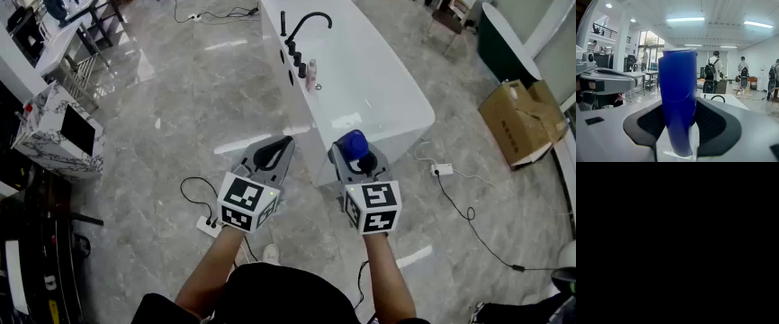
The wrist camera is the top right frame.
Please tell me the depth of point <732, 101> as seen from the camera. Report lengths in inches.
52.1 inches
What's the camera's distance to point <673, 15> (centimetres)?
208.8 centimetres
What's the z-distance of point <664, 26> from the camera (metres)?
2.919 metres
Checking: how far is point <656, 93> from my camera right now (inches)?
123.0 inches
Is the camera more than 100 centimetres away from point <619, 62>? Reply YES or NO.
YES
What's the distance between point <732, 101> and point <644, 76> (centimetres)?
286.3 centimetres
